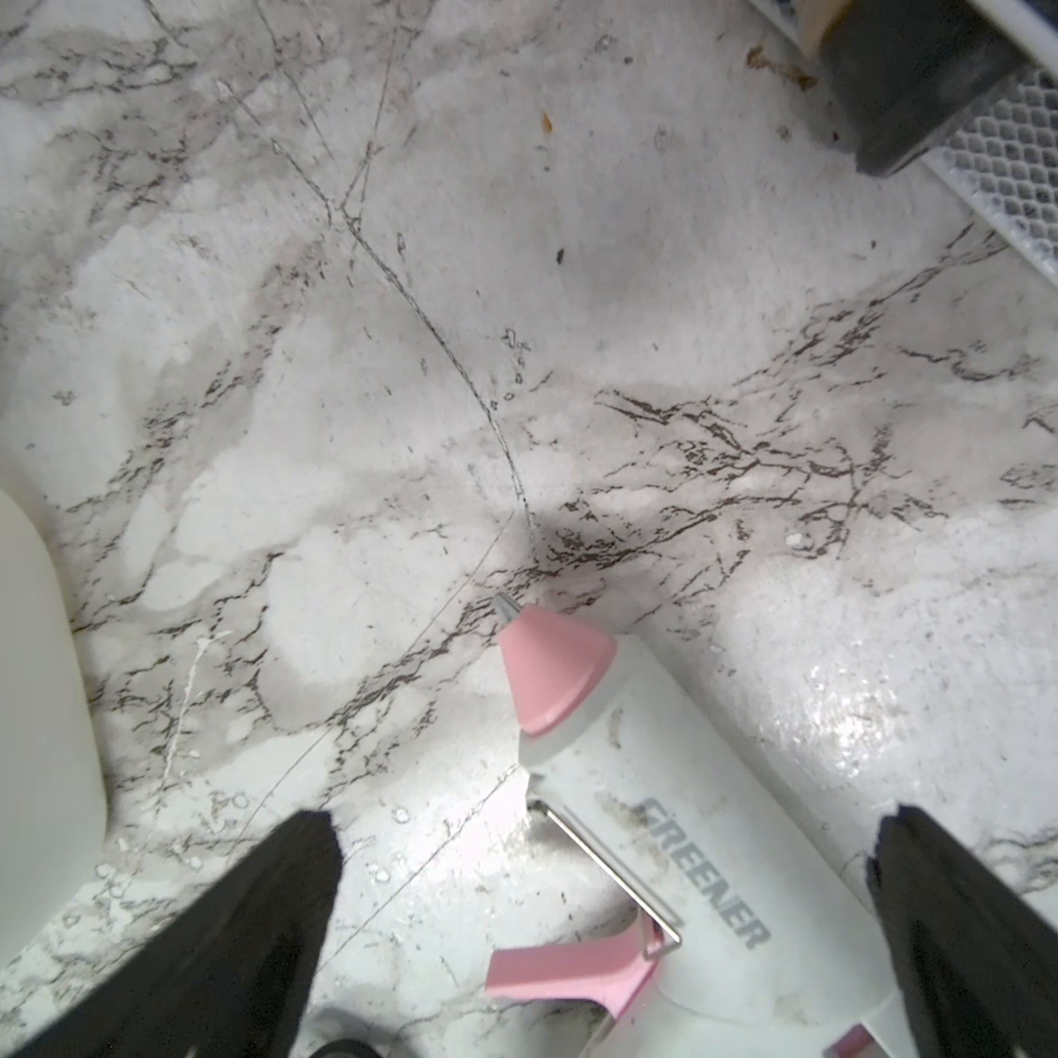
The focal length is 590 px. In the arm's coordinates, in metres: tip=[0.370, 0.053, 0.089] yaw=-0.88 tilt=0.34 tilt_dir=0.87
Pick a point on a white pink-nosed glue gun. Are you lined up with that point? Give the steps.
White pink-nosed glue gun: at (748, 964)
Going straight down, the gripper lands at: (621, 722)
Error right in the picture ≈ 0.031 m
Error up in the picture ≈ -0.055 m
Picture right, in the arm's axes = (cos(yaw), sin(yaw)) = (cos(-0.88), sin(-0.88)) = (0.637, -0.771)
Picture up, in the arm's axes = (-sin(yaw), cos(yaw)) = (0.771, 0.637)
Move = error right · picture right + error up · picture up = 0.031 · (0.637, -0.771) + (-0.055) · (0.771, 0.637) = (-0.023, -0.059) m
Target = tip + move = (0.370, 0.053) + (-0.023, -0.059) = (0.347, -0.006) m
Distance to move = √((-0.023)² + (-0.059)²) = 0.063 m
Lined up (within 0.02 m)? 0.063 ≥ 0.02, so no
